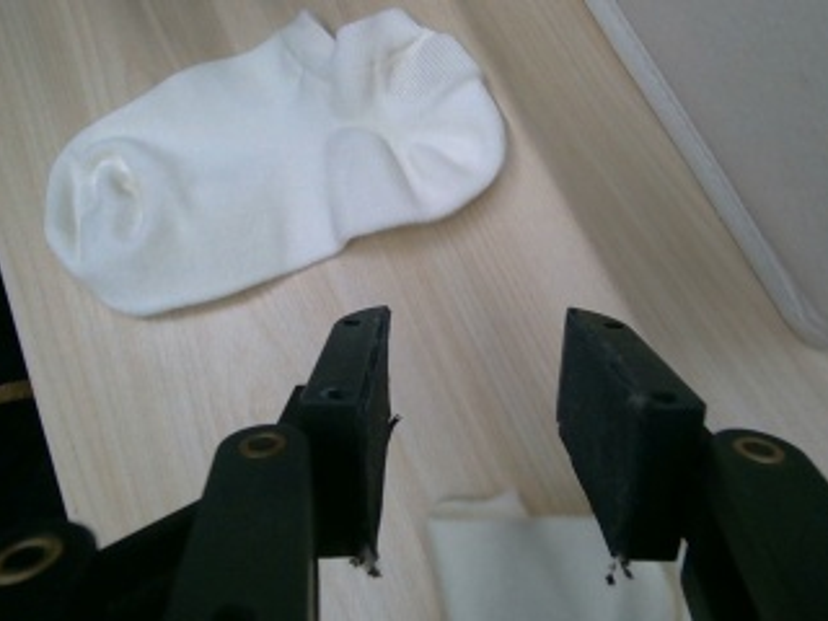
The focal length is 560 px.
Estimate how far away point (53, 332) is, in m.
0.189
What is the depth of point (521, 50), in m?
0.191
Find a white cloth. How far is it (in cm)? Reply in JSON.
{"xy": [523, 565], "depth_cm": 15.7}
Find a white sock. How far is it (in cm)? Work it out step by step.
Location: (316, 141)
Edge pixels: (48, 233), (481, 75)
Span in the image = sqrt((481 - 48)**2 + (233 - 75)**2) = 461 px
True span ~ 15.3 cm
Distance = focal length * true span / span in the image = 560 * 15.3 / 461 = 18.6 cm
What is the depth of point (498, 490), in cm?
16.3
